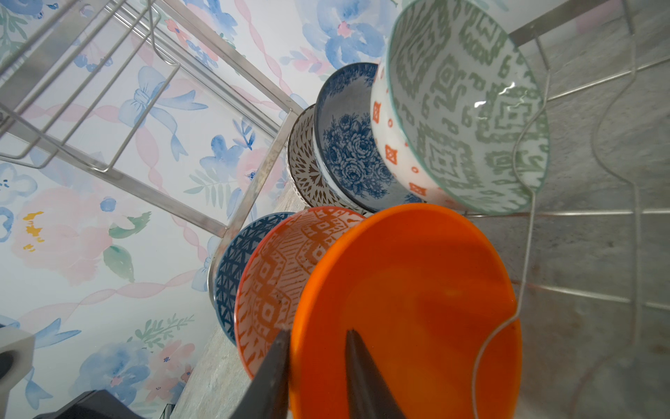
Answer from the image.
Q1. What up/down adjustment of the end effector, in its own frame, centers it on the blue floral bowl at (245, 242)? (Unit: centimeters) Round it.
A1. 2 cm down

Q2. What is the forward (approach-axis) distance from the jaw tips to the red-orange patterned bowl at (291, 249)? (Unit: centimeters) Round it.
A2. About 9 cm

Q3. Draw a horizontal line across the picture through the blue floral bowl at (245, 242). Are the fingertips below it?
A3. Yes

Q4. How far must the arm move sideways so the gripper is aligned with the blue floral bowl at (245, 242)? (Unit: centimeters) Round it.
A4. 6 cm to the left

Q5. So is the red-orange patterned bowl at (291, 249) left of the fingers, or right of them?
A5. Left

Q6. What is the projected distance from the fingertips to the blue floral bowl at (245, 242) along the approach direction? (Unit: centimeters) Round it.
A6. About 10 cm

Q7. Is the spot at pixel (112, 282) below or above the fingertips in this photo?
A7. Above

